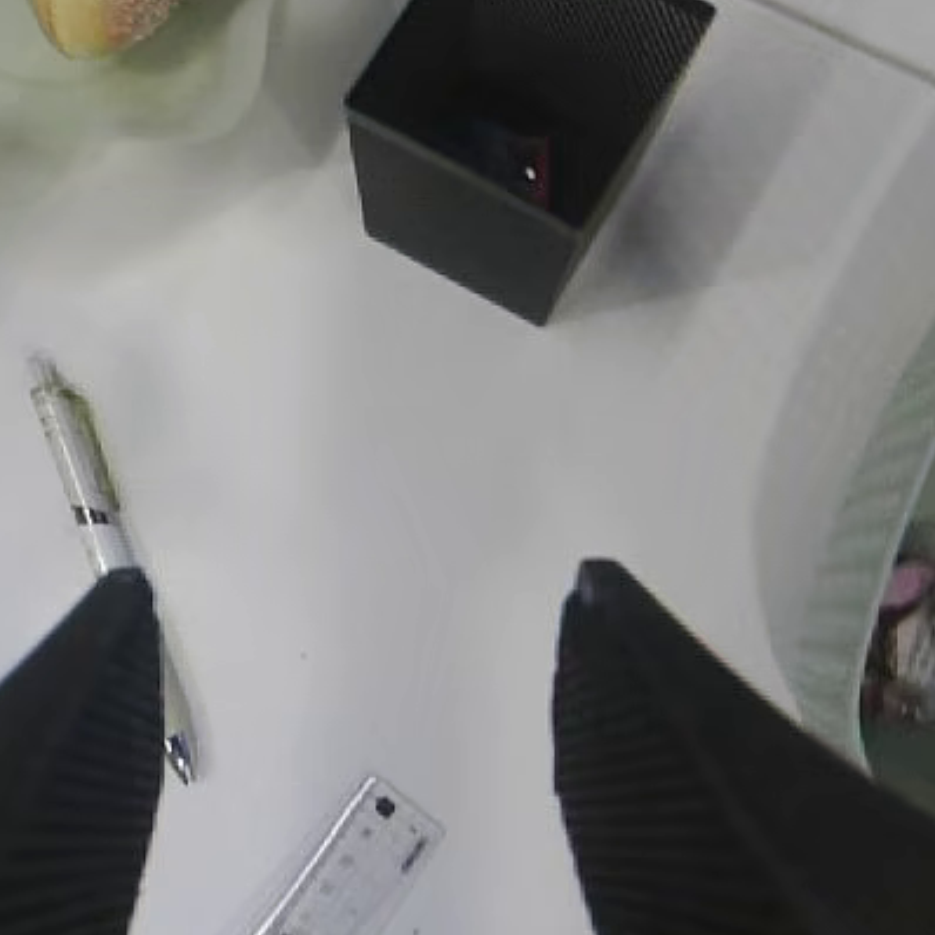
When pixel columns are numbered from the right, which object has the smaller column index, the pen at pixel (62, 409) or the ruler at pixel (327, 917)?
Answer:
The ruler.
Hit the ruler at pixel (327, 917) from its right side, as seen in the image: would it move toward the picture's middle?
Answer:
No.
